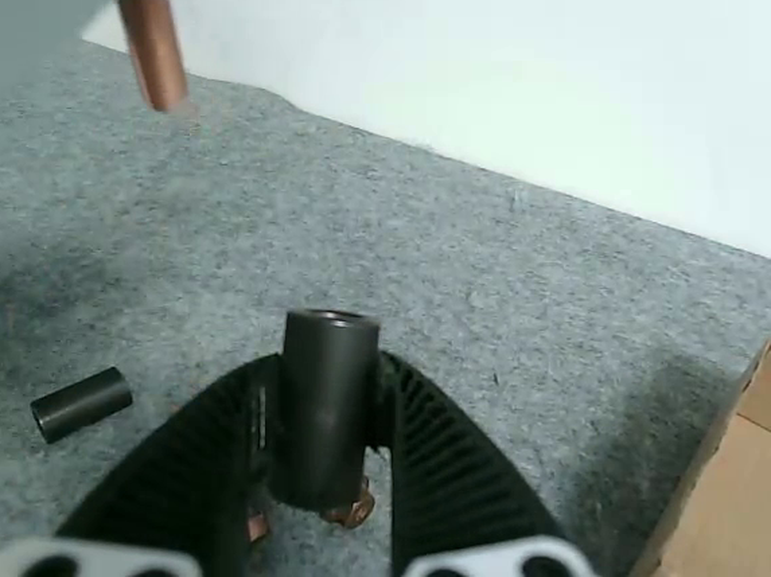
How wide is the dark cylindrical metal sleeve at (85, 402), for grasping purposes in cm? 1.6 cm
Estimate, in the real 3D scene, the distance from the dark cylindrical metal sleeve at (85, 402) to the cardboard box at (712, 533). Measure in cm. 24.4 cm
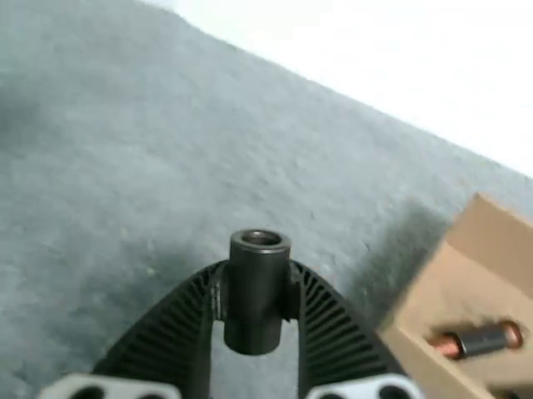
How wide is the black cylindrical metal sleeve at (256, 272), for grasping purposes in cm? 1.8 cm
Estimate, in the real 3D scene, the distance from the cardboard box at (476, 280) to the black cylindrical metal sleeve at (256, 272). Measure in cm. 22.9 cm
